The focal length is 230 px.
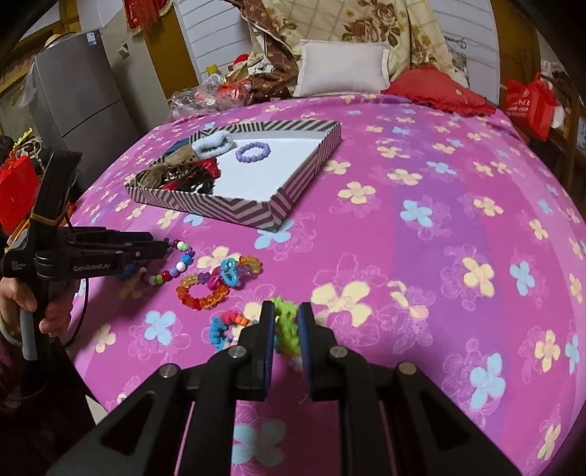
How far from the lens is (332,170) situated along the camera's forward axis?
10.75 inches

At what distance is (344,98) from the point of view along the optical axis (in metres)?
0.47

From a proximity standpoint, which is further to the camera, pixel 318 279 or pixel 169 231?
pixel 169 231

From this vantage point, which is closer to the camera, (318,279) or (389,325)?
(389,325)

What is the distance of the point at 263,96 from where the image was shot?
0.83m

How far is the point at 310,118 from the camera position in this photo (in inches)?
17.66

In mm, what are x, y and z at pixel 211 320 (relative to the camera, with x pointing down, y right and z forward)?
(55, -56, 165)

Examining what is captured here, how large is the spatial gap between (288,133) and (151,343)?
37.4 cm

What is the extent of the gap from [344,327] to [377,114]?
50.2cm

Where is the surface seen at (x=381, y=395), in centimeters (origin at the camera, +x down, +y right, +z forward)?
(5.0, 3.4, 6.1)

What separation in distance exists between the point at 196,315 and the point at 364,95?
62.5cm

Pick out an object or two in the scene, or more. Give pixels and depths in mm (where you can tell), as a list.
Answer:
- pink bedcover [421, 165]: 250 mm
- striped tray [238, 211]: 213 mm
- orange bead bracelet [200, 295]
- purple bead bracelet [253, 151]

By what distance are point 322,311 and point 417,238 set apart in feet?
0.36

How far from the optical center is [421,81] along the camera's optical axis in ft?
1.56

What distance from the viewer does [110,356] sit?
154 mm

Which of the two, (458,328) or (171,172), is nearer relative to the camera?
(458,328)

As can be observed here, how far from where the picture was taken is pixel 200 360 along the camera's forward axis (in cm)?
14.3

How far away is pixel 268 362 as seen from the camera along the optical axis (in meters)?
0.07
